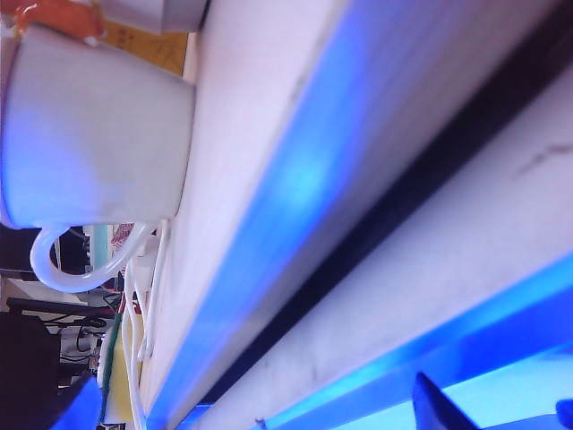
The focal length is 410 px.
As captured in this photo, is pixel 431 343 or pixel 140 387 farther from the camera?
pixel 140 387

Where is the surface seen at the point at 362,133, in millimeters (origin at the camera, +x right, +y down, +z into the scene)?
(11, -12, 62)

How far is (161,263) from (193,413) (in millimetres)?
89

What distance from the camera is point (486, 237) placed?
6.2cm

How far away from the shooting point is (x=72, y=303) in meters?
1.324

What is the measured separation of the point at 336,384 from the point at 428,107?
0.226ft

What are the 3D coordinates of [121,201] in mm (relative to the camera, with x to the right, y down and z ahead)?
(-82, -6, 198)

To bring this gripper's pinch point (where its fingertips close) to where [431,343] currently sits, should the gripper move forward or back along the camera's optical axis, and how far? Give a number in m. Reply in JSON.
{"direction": "back", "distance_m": 0.022}

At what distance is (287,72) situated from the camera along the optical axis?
0.203ft

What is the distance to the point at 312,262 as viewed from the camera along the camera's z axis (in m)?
0.096

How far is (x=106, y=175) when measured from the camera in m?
0.186

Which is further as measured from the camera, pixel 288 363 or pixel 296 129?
pixel 288 363

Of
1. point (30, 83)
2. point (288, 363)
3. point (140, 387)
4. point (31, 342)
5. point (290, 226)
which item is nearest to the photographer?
point (290, 226)

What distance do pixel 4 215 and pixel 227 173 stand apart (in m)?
0.143

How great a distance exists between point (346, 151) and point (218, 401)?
173mm

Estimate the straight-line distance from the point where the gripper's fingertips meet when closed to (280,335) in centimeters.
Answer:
4.4

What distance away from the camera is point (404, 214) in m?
0.081

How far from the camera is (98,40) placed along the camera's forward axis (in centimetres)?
18.8

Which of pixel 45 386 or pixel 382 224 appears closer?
pixel 382 224

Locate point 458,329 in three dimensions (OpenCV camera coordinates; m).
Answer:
(0.028, 0.019, 0.068)

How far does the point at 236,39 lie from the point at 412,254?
0.246 feet

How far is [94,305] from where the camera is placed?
1365 millimetres

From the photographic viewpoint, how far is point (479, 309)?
0.203 feet

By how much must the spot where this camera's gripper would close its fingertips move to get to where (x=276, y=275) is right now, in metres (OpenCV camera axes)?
(0.005, -0.022, 0.003)

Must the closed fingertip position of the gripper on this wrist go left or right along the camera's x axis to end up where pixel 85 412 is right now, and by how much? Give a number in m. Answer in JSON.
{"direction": "left", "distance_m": 0.033}

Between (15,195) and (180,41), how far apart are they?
234 millimetres

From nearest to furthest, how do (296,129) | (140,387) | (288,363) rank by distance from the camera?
(296,129) < (288,363) < (140,387)
